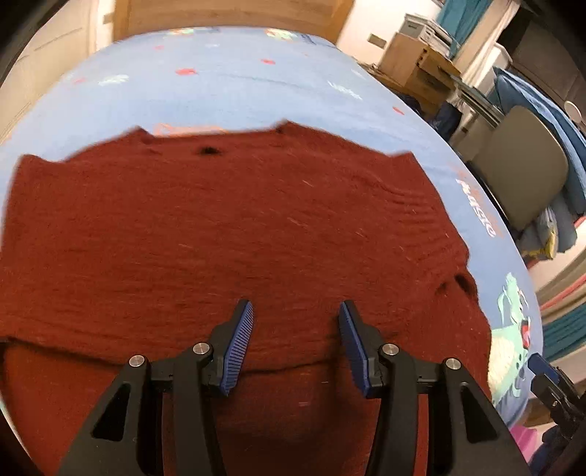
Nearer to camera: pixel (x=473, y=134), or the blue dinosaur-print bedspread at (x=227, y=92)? the blue dinosaur-print bedspread at (x=227, y=92)
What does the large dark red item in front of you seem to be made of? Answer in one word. Fabric
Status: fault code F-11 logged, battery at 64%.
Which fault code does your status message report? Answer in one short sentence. The reported fault code is F-11.
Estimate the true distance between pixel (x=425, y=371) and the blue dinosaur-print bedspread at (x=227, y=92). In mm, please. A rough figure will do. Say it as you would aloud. five hundred twenty-five millimetres
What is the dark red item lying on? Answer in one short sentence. It is lying on a bed with a light blue patterned cover.
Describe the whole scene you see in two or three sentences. A dark red piece of cloth, possibly a garment, is spread out on a bed with a light blue patterned cover. Two black gripper fingers reach in from the bottom of the view. On the right are a greyish-brown chair with blue fabric near it, a wooden piece of furniture and some curtains.
